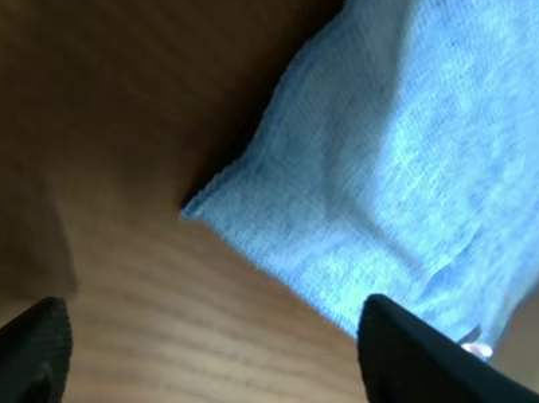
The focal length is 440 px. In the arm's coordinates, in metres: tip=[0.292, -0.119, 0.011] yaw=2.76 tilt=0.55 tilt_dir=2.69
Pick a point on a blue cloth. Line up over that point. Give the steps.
Blue cloth: at (434, 163)
Going straight down, the gripper lands at: (155, 255)
Error right in the image ~ 0.107 m
Error up in the image ~ 0.002 m
Image right, in the arm's axes = (cos(yaw), sin(yaw)) = (cos(2.76), sin(2.76)) = (-0.928, 0.372)
Image up, in the arm's axes = (-sin(yaw), cos(yaw)) = (-0.372, -0.928)
Move = error right * image right + error up * image up = 0.107 * (-0.928, 0.372) + 0.002 * (-0.372, -0.928) = (-0.100, 0.038) m
Target = tip + move = (0.292, -0.119) + (-0.100, 0.038) = (0.192, -0.081) m
Length of the move = sqrt((-0.100)**2 + 0.038**2) = 0.107 m
Already lined up (within 0.02 m)? 0.107 >= 0.02, so no
